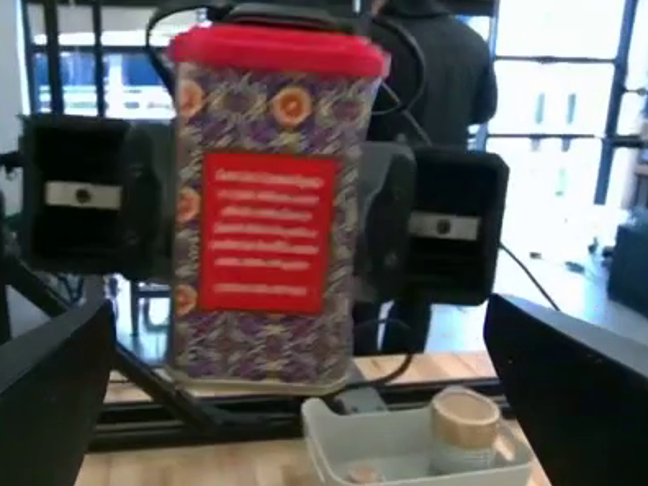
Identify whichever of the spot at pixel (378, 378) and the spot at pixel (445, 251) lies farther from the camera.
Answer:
The spot at pixel (378, 378).
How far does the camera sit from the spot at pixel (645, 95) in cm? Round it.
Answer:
About 414cm.
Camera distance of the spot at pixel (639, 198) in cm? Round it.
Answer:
About 392cm.
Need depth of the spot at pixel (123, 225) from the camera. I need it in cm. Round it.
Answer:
About 18cm.
